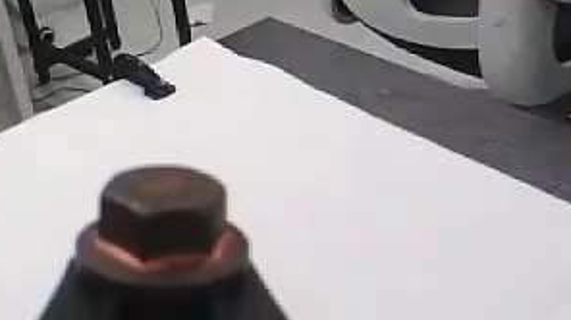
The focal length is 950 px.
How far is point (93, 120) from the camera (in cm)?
73.3
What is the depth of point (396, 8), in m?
1.50
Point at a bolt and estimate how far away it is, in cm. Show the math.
Position in the image: (157, 211)
Edge pixels: (101, 214), (226, 214)
Span in pixels = 226 - 101 = 125 px
Physical span: about 1.4 cm
Depth = focal length * physical span / span in pixels = 950 * 1.4 / 125 = 10.6 cm
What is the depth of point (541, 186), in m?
0.56
